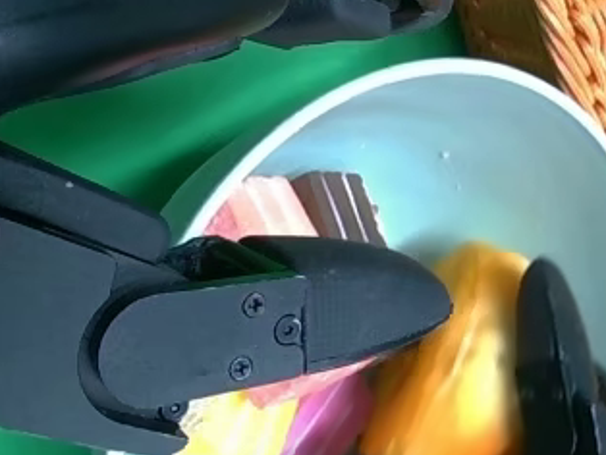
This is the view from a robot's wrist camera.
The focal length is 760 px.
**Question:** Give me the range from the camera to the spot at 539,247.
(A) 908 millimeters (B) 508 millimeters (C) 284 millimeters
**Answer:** C

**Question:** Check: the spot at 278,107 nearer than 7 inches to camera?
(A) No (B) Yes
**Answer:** A

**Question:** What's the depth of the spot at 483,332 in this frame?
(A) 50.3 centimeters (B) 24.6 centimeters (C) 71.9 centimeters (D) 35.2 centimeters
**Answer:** B

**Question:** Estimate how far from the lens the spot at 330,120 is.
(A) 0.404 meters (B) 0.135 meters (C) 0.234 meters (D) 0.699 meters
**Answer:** C

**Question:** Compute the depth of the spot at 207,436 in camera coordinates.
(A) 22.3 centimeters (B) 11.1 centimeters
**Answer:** A

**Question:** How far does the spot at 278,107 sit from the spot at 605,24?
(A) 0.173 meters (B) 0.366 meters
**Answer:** A

